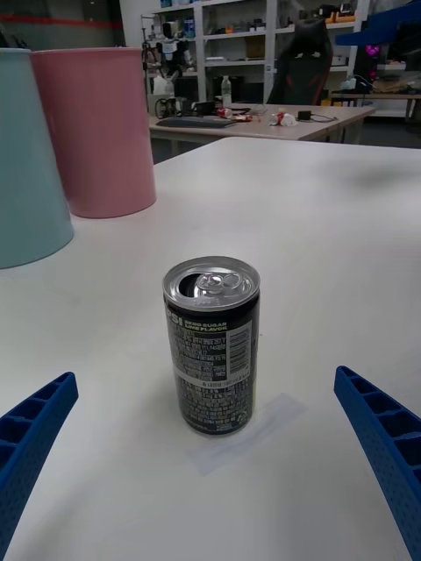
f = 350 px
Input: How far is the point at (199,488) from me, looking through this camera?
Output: About 19 cm.
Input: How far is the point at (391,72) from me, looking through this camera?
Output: About 336 cm.
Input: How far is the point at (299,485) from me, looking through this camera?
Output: About 19 cm.
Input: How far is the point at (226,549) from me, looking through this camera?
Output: About 17 cm.
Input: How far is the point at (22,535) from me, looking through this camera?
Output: About 18 cm.
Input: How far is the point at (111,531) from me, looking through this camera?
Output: About 17 cm.
